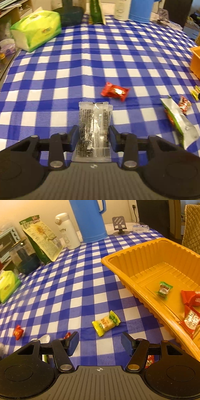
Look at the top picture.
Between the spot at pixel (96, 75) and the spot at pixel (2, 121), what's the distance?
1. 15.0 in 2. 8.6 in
2
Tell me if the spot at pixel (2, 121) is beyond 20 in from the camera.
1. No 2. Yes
1
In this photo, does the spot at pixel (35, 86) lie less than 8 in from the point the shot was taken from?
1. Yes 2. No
2
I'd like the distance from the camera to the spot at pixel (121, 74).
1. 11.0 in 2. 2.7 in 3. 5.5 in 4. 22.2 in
1
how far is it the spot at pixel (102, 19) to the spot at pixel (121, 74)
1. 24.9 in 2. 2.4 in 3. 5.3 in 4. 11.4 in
4
